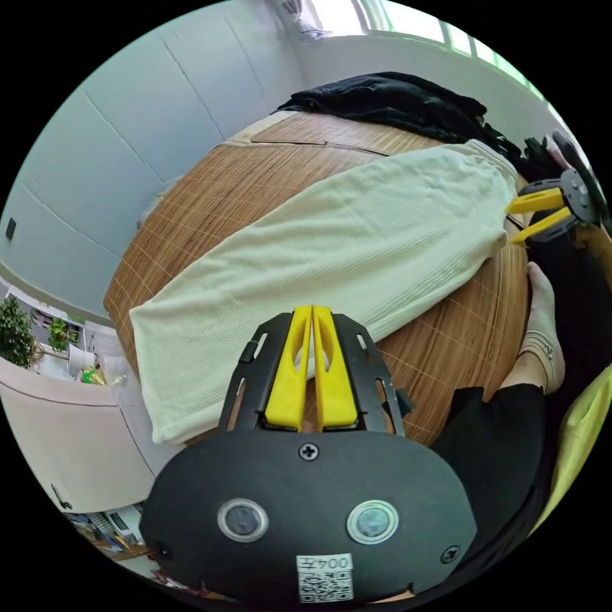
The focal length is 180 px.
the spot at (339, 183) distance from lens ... 33.5 cm
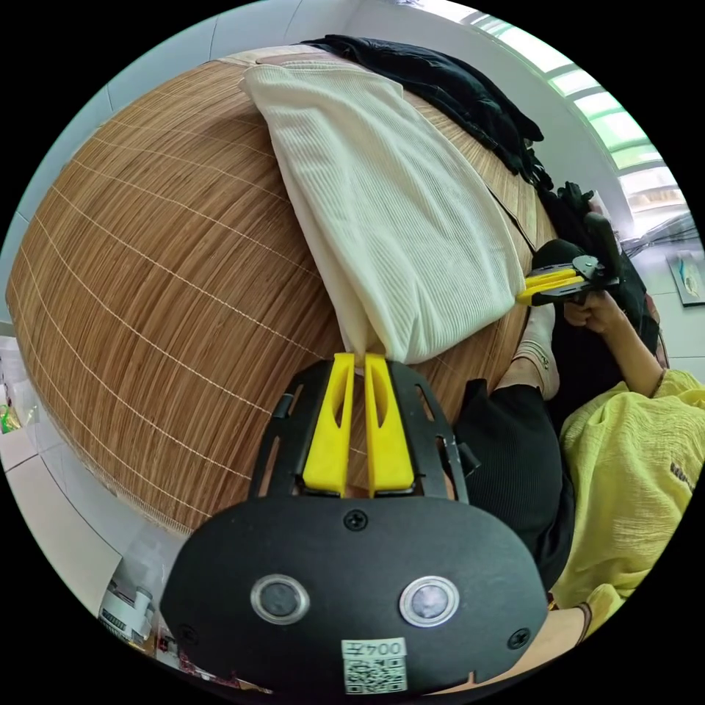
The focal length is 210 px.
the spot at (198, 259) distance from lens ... 18.2 cm
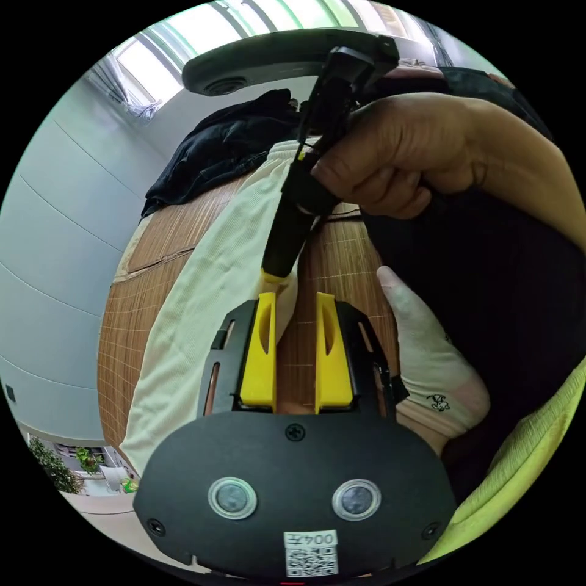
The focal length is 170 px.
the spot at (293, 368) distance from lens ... 25.1 cm
